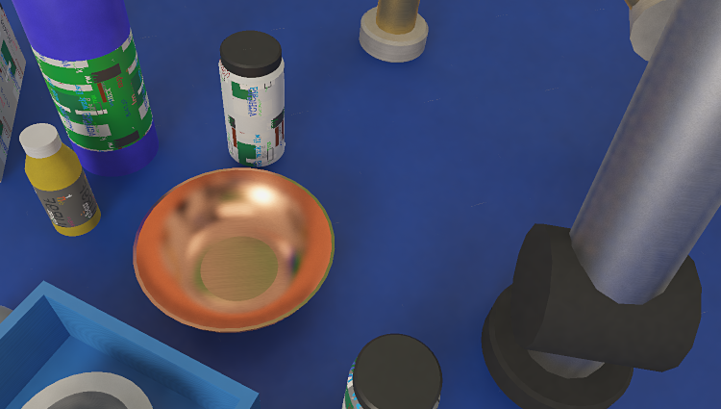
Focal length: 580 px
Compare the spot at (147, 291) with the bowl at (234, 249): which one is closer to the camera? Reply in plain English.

Comparing how far the spot at (147, 291) and the bowl at (234, 249) are from the camera, the nearer is the spot at (147, 291).

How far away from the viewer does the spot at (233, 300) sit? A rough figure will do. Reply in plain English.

The spot at (233, 300) sits 0.55 m from the camera.

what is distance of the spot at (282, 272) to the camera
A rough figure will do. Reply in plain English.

From the viewpoint of this photo, the spot at (282, 272) is 0.57 m away.

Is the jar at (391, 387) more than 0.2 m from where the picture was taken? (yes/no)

yes

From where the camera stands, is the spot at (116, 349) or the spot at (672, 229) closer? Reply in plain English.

Of the two, the spot at (116, 349) and the spot at (672, 229), the one nearest the camera is the spot at (672, 229).

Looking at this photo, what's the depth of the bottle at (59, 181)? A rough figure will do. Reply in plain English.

The range from the camera to the bottle at (59, 181) is 0.52 m.

